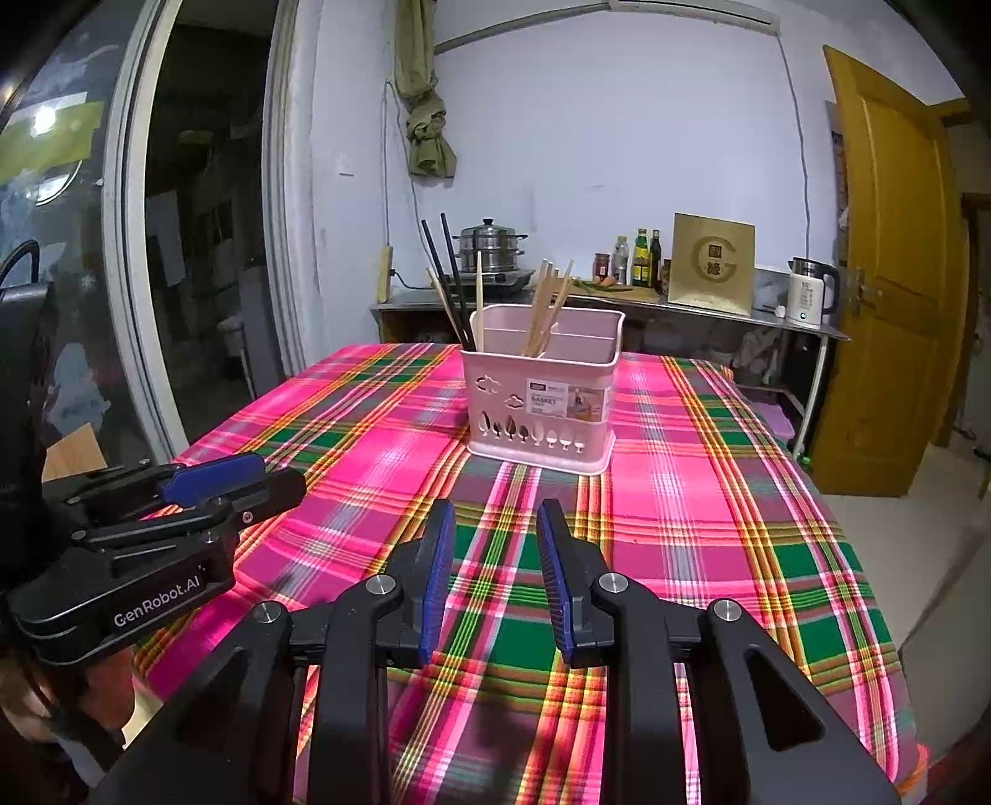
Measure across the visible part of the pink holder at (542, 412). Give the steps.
Physical span: about 13.7 cm
Opposite edges: (466, 382), (612, 394)
Span in the image = sqrt((612 - 466)^2 + (394 - 382)^2) = 146 px
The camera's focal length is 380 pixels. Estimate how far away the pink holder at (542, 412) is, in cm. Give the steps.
Depth = focal length * physical span / span in the image = 380 * 13.7 / 146 = 35.7 cm
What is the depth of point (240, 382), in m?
2.415
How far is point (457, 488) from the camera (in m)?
0.340
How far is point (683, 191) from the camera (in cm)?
126.3
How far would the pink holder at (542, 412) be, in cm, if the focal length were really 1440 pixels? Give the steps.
Depth = focal length * physical span / span in the image = 1440 * 13.7 / 146 = 135.1 cm
